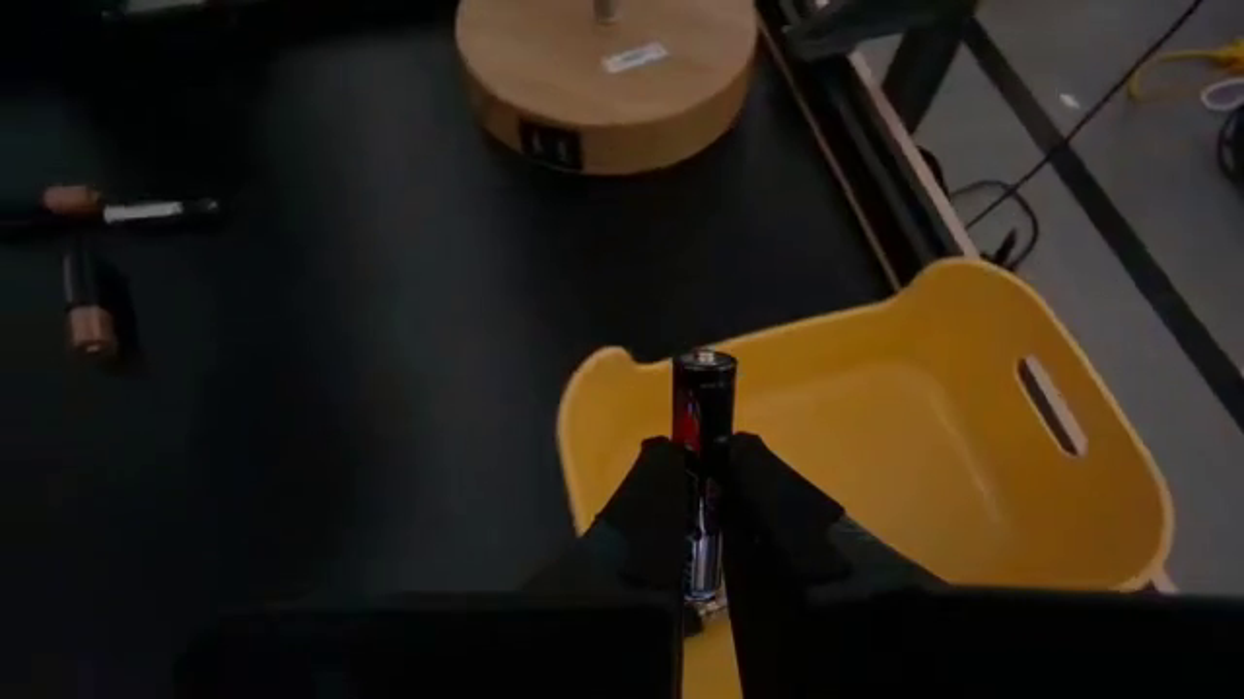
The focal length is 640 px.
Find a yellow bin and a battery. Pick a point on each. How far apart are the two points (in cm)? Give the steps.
Yellow bin: pixel (1007, 486), depth ≈ 21.2 cm
Battery: pixel (706, 367), depth ≈ 10.1 cm
Gap across the image ≈ 12.3 cm
Depth gap = 21.2 - 10.1 = 11.1 cm
Distance = √(gap across the image² + depth gap²) = √(12.3² + 11.1²) = 16.6 cm
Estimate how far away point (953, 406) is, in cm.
23.0
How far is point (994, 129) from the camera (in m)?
1.402
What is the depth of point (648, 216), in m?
0.282
